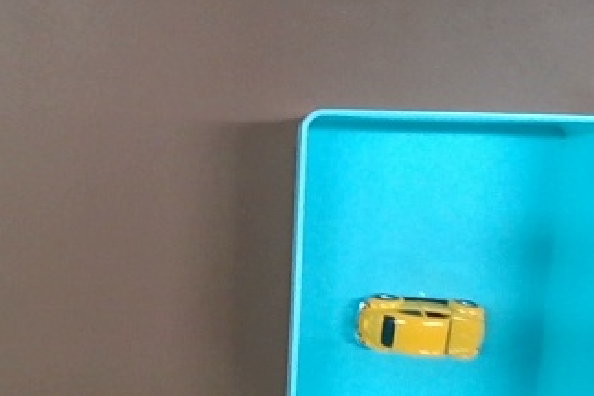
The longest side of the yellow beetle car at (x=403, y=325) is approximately 101 millimeters.
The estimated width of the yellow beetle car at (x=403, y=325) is 45 millimeters.
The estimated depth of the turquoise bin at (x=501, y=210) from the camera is 596 millimeters.
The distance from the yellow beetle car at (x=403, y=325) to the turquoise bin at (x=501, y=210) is 131 millimeters.
